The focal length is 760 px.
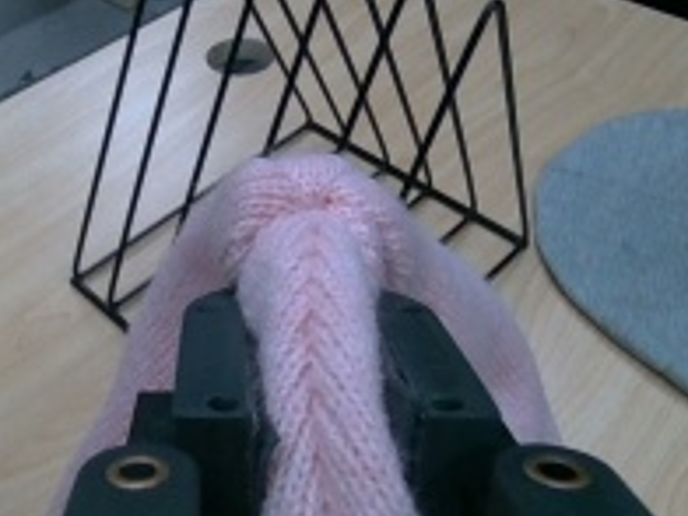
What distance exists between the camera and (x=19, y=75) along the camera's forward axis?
1524 millimetres

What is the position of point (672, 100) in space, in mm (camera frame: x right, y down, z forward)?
(209, -101, 538)

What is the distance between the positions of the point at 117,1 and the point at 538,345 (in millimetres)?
1596

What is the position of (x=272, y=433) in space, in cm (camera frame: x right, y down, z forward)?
(-0.8, 2.0, 8.5)

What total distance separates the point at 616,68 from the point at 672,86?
3.7cm

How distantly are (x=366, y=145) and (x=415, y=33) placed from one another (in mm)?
137

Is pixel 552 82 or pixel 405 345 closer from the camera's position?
pixel 405 345

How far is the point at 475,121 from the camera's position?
0.512m

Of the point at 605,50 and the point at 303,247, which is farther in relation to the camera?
the point at 605,50

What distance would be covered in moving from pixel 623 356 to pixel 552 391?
0.044 m

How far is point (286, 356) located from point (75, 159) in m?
0.412

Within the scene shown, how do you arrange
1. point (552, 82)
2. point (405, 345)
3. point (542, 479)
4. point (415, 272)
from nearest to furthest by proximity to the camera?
point (542, 479), point (405, 345), point (415, 272), point (552, 82)

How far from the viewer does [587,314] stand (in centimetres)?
39.7

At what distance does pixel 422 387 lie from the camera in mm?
86

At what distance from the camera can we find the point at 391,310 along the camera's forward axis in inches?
4.21

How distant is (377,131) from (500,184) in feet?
0.258

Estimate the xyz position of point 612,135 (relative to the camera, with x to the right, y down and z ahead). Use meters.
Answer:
(0.159, -0.073, 0.496)

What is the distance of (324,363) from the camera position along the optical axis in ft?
0.293

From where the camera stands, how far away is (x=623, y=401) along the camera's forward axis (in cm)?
36.8

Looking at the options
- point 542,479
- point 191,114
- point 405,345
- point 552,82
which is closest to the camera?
point 542,479

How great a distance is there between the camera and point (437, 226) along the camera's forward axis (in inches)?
17.31

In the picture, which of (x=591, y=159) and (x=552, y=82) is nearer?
(x=591, y=159)

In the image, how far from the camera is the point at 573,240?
1.417 feet
